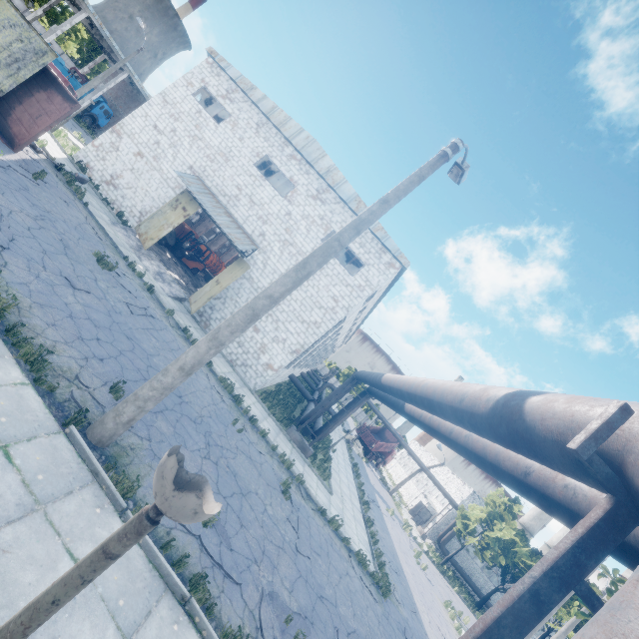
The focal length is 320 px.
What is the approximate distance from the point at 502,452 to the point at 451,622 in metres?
22.8

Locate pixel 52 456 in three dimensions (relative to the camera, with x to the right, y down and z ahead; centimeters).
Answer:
(-401, 206, 480)

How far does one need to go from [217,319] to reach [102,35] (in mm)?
35723

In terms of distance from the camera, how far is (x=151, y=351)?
1024 cm

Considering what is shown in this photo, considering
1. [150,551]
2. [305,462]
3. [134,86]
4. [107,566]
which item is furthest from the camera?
[134,86]

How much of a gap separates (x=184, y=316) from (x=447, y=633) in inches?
844

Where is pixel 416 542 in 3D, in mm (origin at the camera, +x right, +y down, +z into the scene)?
(8984, 20593, 29484)

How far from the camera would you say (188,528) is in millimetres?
6043

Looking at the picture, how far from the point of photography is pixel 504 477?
13.0ft

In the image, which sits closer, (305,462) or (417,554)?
(305,462)

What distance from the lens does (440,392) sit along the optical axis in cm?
440

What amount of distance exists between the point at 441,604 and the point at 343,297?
66.9 feet

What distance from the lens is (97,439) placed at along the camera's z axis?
18.5 feet

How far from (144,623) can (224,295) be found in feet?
50.9

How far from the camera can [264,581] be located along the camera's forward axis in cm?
695

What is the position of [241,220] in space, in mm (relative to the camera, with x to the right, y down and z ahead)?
(-4676, -5927, 19062)

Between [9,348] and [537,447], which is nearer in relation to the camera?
[537,447]

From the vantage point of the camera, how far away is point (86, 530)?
445 centimetres

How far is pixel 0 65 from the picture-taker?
2273mm

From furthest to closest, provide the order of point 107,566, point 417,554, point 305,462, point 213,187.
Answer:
point 417,554 → point 213,187 → point 305,462 → point 107,566

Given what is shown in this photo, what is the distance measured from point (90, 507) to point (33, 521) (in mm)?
830

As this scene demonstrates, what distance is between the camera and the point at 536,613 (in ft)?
5.18

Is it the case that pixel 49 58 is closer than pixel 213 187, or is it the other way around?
pixel 49 58
